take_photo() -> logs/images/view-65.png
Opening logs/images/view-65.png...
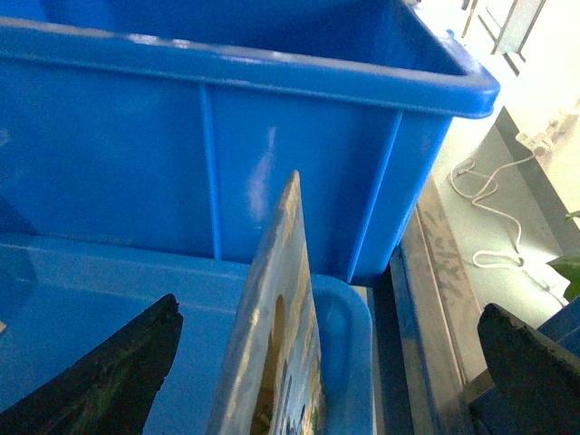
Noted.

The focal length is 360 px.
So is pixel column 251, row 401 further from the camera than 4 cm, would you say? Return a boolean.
True
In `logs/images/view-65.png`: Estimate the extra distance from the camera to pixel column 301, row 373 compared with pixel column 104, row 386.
7.3 cm.
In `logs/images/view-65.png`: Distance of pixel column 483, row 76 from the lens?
17.6 cm.
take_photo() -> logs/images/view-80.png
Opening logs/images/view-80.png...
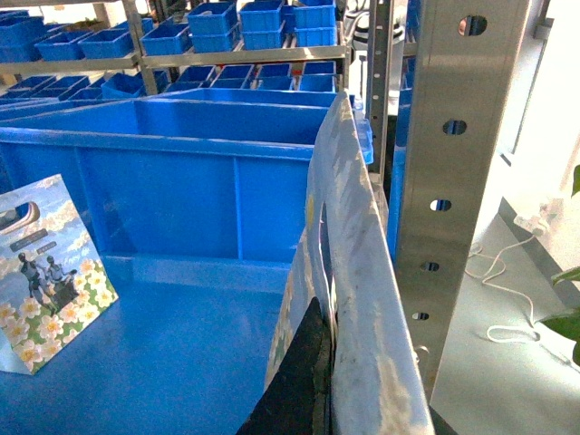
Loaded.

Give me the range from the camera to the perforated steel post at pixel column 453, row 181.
21.1 cm.
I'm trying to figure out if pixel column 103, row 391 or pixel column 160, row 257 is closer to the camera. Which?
Pixel column 103, row 391.
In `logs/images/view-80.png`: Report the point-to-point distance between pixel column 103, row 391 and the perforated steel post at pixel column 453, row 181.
32.6 cm.
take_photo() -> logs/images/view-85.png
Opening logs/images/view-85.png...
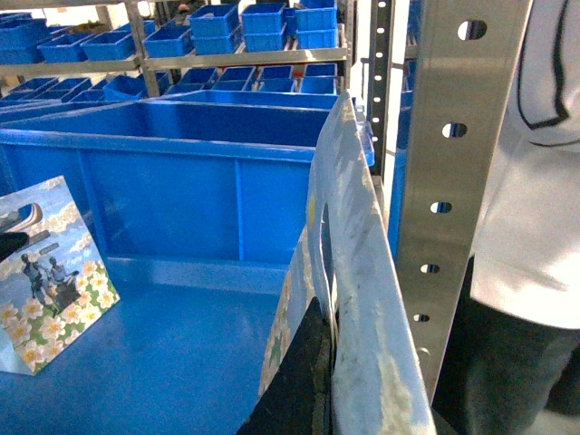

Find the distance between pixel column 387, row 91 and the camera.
80.0 cm.
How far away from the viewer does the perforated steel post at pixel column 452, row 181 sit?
21.1 cm.
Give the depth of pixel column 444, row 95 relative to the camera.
18.6 cm.
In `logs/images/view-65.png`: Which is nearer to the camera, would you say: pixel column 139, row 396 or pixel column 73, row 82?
Pixel column 139, row 396.
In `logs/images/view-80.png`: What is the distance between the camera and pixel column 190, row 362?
34.1 cm.
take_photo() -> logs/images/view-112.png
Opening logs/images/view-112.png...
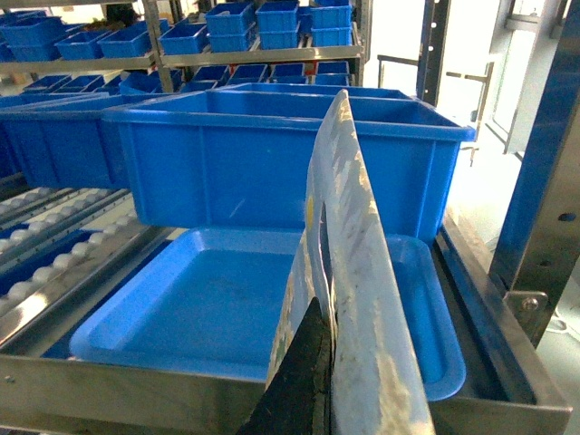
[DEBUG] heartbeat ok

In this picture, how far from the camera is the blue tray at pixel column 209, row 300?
40.1 cm.
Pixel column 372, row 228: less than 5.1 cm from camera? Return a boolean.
False
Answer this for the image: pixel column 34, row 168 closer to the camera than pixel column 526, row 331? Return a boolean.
False
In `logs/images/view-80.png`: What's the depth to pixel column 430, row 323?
27.5 cm.
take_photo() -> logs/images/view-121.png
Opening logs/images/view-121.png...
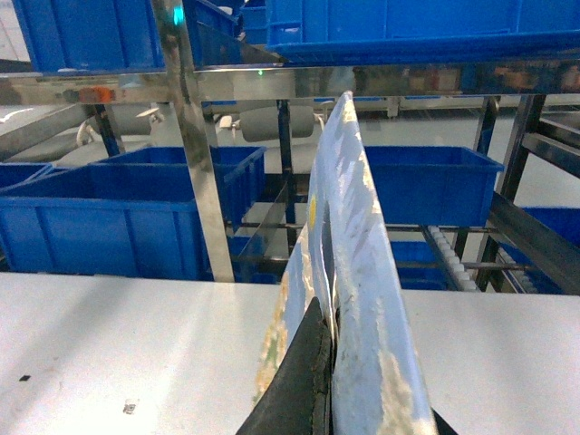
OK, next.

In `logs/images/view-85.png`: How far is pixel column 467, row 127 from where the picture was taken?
19.3 cm.
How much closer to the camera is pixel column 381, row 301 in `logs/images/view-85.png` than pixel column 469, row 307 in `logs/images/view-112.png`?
30.5 cm.
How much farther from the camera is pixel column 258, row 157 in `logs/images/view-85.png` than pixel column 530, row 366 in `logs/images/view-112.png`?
9.7 cm.
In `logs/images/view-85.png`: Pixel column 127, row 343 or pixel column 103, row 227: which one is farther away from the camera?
Pixel column 103, row 227.
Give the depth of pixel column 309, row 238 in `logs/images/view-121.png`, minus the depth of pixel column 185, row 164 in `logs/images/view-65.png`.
-7.0 cm.
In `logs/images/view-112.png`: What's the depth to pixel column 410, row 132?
41.9 cm.
